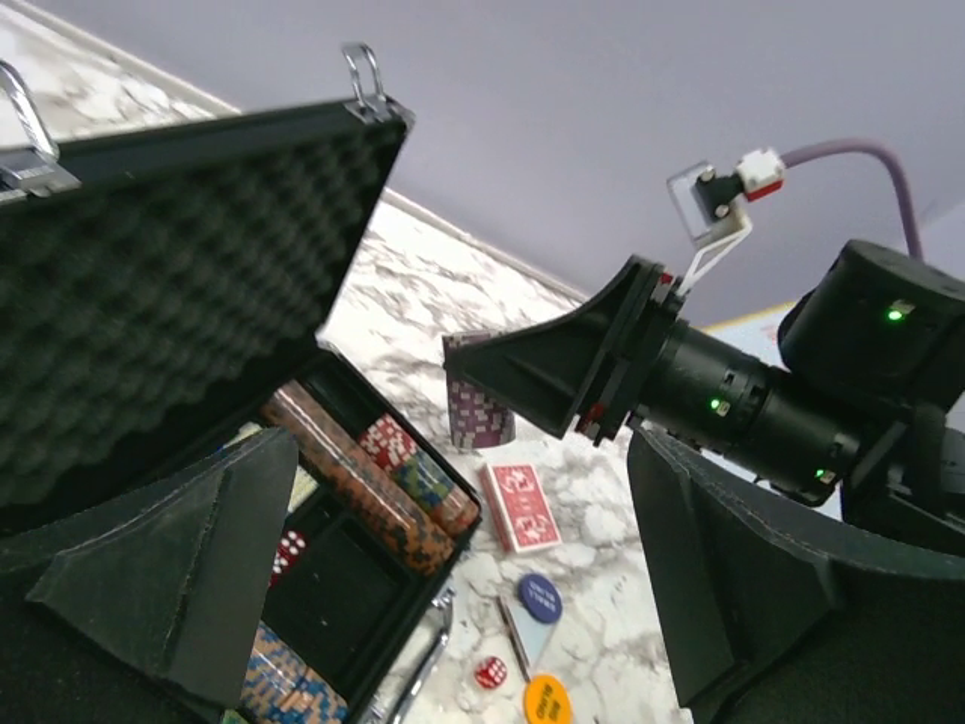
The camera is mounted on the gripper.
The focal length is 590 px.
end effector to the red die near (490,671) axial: 32 millimeters.
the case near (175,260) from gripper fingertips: 212 millimeters.
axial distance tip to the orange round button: 22 millimeters.
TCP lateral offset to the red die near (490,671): 9 millimeters right.
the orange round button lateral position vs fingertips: 54 millimeters right.
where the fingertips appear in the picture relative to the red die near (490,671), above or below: Above.
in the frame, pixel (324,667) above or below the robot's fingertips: Below.
